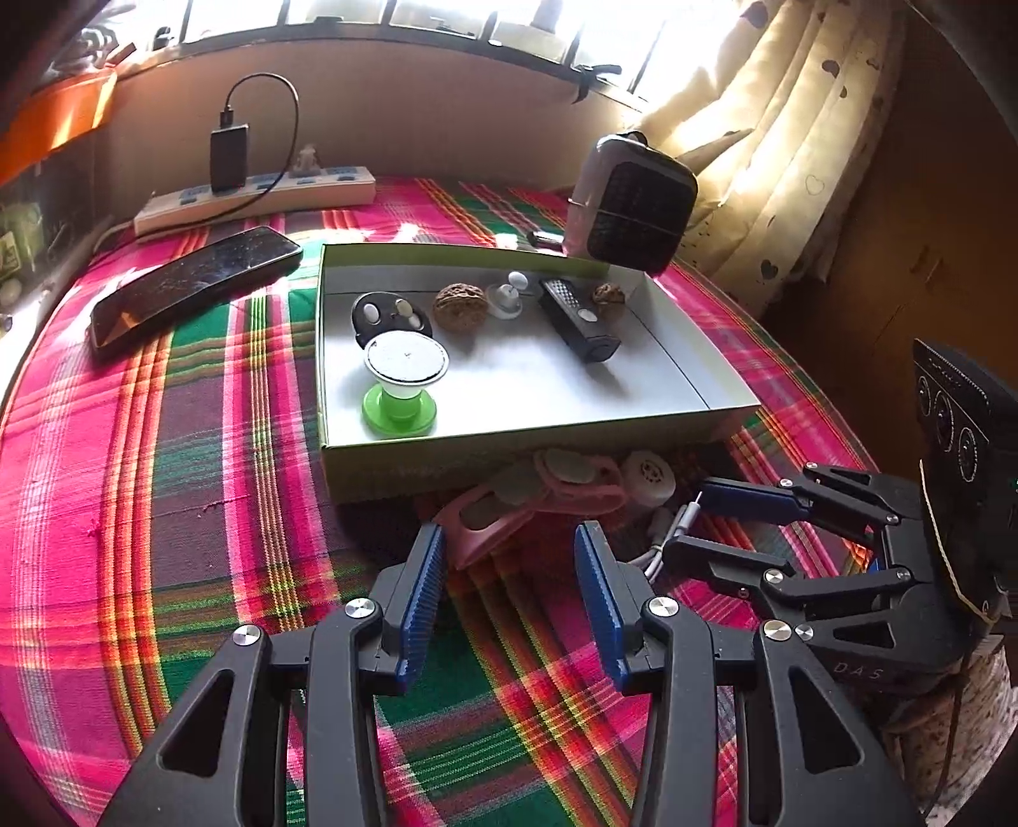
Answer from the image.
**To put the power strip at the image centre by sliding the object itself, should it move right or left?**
right

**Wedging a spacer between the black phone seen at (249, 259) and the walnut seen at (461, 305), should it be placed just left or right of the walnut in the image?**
left

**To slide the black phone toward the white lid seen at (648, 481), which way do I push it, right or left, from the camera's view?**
right

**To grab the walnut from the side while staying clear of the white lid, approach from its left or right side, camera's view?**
left

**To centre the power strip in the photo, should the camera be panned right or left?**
left

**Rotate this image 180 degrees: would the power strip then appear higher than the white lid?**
no

